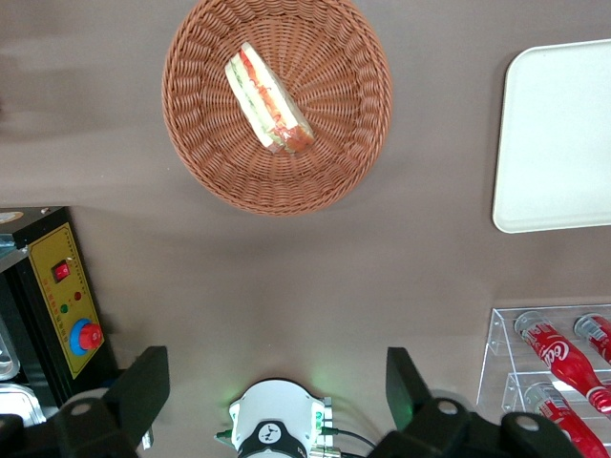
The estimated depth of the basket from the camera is 0.478 m.
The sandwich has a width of 0.056 m.
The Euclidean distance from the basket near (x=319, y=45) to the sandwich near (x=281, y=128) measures 0.151 m.
